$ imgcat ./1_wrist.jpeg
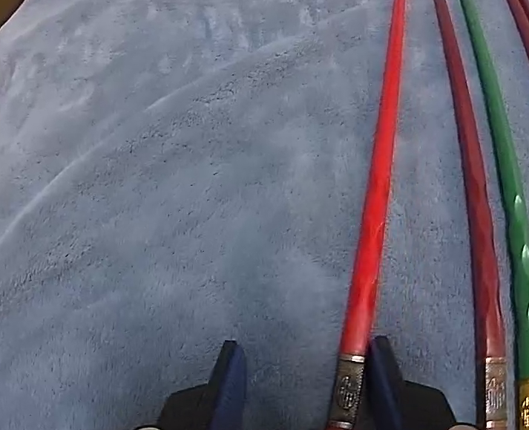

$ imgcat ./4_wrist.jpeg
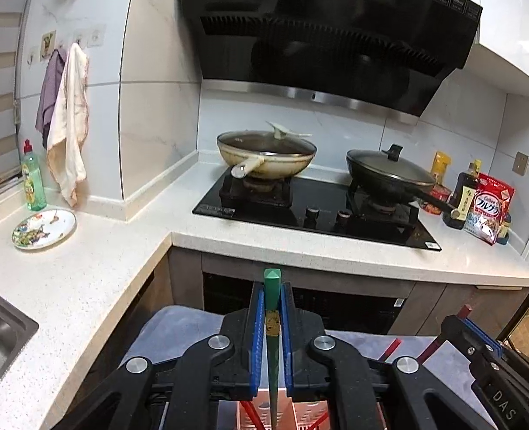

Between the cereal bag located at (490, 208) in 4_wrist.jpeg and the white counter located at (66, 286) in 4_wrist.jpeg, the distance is 135.2 cm.
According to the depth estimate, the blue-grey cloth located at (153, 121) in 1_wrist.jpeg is 16.9 cm from the camera.
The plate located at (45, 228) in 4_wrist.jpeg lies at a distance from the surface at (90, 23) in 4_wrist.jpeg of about 54.6 cm.
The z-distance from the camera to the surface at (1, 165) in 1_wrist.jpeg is 17.0 cm.
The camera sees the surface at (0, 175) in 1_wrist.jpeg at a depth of 16.7 cm.
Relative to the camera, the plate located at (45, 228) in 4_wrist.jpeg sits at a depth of 54.1 cm.
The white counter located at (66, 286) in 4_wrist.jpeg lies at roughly 41.1 cm from the camera.
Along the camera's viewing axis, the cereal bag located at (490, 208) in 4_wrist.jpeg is 79.0 cm out.
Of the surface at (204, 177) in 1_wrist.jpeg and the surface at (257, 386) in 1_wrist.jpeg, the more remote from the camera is the surface at (204, 177) in 1_wrist.jpeg.
